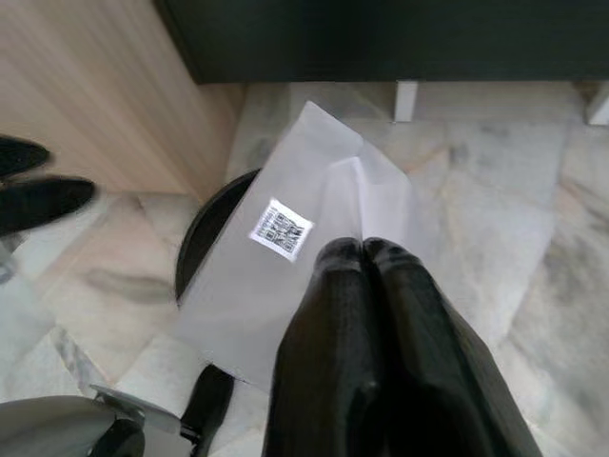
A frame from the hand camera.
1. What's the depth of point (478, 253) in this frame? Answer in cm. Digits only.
73.3
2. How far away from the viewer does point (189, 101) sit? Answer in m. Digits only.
0.701
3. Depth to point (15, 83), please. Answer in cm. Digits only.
51.0
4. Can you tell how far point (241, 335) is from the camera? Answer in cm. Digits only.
10.7
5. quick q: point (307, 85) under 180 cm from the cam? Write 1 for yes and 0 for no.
1
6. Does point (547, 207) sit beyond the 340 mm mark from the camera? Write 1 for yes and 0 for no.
1
